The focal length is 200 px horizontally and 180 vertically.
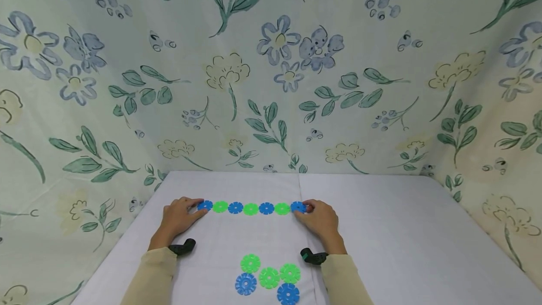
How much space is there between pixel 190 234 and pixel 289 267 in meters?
0.280

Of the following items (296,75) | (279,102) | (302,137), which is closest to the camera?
(296,75)

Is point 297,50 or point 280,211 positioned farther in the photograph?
point 280,211

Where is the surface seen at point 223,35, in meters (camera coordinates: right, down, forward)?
(-0.114, -0.308, 0.482)

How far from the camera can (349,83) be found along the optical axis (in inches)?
21.97

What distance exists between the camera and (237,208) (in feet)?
2.088

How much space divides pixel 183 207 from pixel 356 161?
1.961 feet

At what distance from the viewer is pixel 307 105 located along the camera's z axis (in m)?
0.601

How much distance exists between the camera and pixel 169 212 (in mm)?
576

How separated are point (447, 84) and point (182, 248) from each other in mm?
832

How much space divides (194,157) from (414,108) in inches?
28.92

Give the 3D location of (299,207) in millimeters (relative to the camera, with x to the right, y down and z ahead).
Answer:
(89, 190, 630)

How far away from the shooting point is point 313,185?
723mm

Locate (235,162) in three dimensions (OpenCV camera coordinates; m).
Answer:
(-0.131, 0.041, 0.750)

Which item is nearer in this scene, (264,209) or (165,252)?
(165,252)

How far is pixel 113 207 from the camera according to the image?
0.532 metres

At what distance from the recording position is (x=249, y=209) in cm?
63.3

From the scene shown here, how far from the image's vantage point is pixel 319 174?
30.31 inches

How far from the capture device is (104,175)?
1.653 feet

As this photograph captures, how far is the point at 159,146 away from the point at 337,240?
25.57 inches

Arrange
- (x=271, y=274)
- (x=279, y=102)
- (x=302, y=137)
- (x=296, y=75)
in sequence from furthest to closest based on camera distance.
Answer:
(x=302, y=137) > (x=279, y=102) > (x=296, y=75) > (x=271, y=274)

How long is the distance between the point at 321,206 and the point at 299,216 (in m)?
0.070

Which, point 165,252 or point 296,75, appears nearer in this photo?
point 165,252
